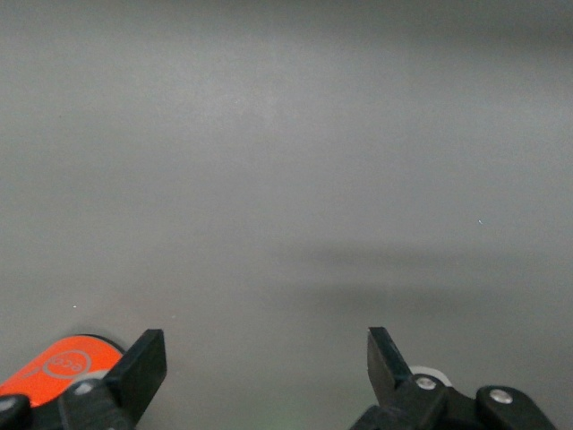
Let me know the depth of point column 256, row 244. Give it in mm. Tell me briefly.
In camera coordinates, point column 256, row 244 has a depth of 590 millimetres.

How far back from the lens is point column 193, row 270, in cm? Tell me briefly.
From the viewpoint of this photo, point column 193, row 270 is 60.4 centimetres away.

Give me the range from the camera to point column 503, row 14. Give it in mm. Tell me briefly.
The estimated depth of point column 503, row 14 from the camera is 509 millimetres.

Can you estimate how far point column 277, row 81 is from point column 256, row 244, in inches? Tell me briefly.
The distance from point column 256, row 244 to point column 277, row 81 is 10.4 inches.

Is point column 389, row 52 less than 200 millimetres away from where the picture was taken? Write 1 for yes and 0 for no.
0

